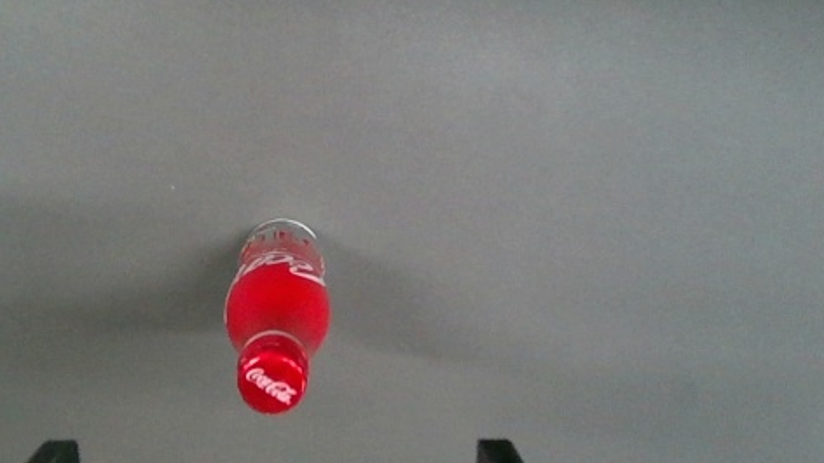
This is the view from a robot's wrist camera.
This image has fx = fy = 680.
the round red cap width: 1.0 inches
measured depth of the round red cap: 10.0 inches
